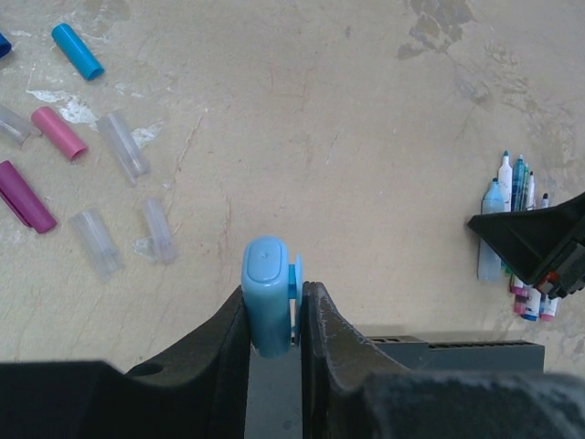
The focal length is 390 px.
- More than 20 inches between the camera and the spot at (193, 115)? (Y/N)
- N
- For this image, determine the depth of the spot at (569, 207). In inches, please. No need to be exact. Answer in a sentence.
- I'd estimate 11 inches.
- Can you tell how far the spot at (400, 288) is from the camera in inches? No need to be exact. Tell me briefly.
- Looks like 13 inches.
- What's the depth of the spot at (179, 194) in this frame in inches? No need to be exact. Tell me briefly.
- About 10 inches.
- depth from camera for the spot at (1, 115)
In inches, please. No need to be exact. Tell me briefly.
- Approximately 9 inches.
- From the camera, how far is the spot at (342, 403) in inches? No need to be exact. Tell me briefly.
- Maybe 2 inches.
